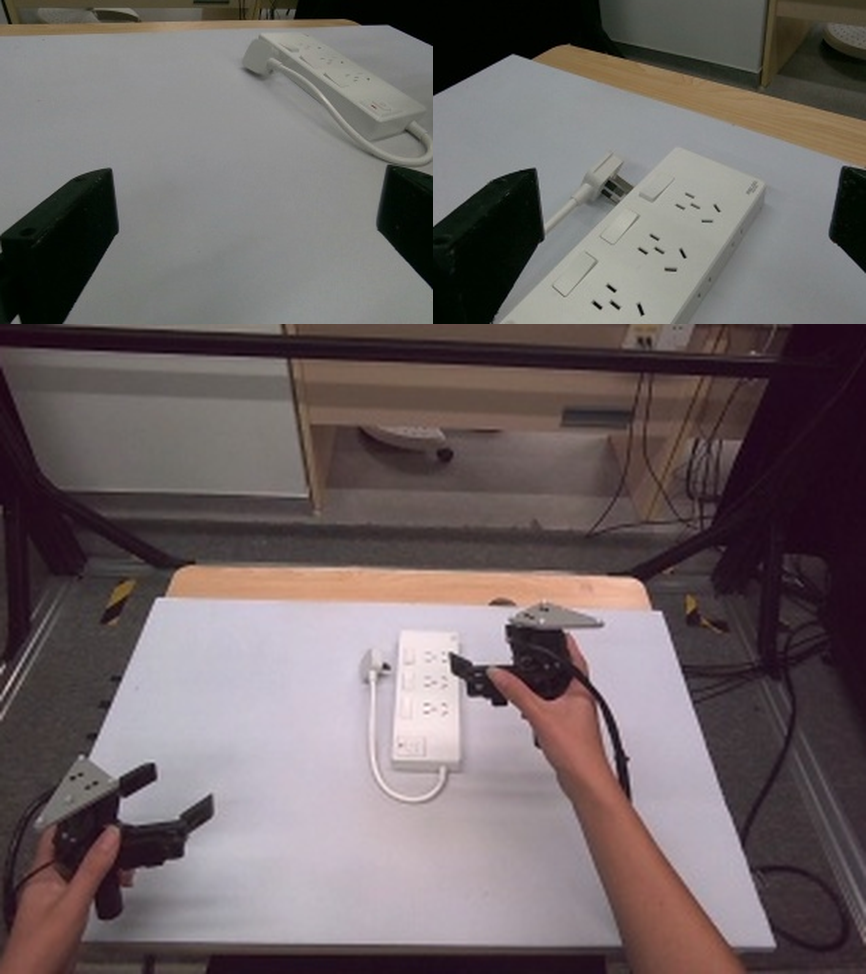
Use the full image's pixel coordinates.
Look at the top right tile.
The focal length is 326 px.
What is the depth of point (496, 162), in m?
0.342
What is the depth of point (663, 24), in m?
1.551
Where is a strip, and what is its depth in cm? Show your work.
Pixel: (656, 256)
Opposite edges: (594, 229), (686, 321)
Apparent size = sqrt((686 - 594)^2 + (321 - 229)^2) = 130 px
True size ≈ 8.7 cm
Distance = focal length * true size / apparent size = 326 * 8.7 / 130 = 21.8 cm
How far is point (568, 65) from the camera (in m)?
0.534
